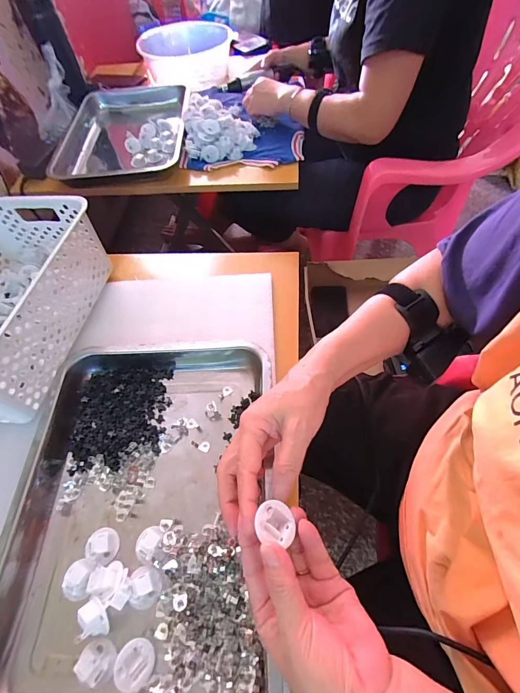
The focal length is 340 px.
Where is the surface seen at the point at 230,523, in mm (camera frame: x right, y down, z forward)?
(-26, 153, 289)

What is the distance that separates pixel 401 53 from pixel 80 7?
1248mm

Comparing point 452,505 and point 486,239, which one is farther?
point 452,505

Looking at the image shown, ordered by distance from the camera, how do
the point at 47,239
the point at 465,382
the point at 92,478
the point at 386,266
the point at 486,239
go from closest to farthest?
1. the point at 486,239
2. the point at 92,478
3. the point at 465,382
4. the point at 47,239
5. the point at 386,266

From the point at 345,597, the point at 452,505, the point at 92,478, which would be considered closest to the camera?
the point at 345,597

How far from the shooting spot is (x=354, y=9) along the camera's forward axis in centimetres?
63.0

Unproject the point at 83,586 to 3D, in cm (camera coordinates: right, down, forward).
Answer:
(-17.7, 24.1, 33.6)

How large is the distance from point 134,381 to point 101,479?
0.124 metres

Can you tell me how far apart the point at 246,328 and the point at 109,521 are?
0.966 ft

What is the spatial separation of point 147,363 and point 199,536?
0.730 ft

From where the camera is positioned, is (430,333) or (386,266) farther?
(386,266)

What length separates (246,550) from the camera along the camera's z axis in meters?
0.271

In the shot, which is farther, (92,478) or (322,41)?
(322,41)

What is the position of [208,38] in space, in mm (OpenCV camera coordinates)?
(-149, -888, 965)

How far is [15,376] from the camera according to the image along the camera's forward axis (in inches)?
15.73

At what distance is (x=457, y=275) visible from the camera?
1.134 feet

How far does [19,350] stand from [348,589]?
0.423 m

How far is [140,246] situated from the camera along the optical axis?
60.88 inches

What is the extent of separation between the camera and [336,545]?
0.827m

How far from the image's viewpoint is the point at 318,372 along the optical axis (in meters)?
0.316

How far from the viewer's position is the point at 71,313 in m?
0.483

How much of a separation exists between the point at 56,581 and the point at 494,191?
179.4cm

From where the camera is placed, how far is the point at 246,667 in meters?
0.303
